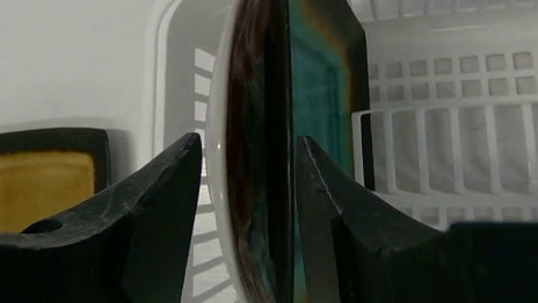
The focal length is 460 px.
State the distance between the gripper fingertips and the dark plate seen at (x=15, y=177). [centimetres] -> 42.8 centimeters
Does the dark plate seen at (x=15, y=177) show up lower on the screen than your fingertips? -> yes
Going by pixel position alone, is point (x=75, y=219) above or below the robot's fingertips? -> below
